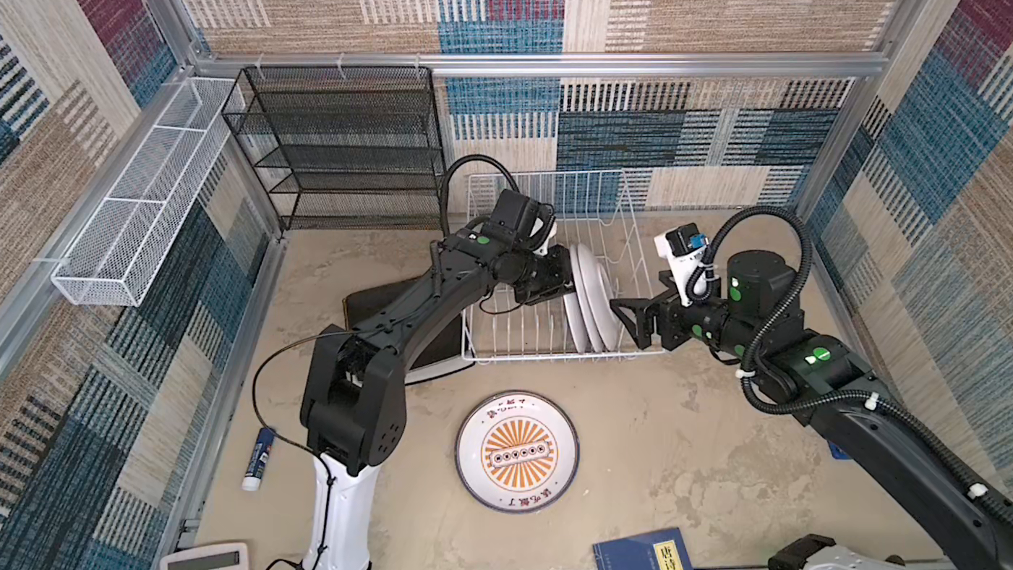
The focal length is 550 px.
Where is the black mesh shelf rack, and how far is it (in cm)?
(314, 137), 109.7 cm
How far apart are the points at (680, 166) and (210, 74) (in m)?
0.916
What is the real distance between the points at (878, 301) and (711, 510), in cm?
51.4
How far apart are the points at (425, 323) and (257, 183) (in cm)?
75.8
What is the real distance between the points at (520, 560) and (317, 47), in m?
0.890
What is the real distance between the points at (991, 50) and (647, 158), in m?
0.558
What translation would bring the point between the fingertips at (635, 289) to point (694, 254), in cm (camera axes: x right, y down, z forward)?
4.2, -4.4, -12.0
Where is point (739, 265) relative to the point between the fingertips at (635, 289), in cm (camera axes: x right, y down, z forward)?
7.0, -3.1, -18.1
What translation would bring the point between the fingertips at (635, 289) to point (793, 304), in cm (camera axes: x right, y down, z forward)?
11.7, 0.8, -20.0
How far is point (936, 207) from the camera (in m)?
0.868
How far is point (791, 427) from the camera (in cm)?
92.0
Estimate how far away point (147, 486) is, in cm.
83.6
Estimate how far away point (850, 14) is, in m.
0.923
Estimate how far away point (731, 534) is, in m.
0.815
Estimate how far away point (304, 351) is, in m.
1.024
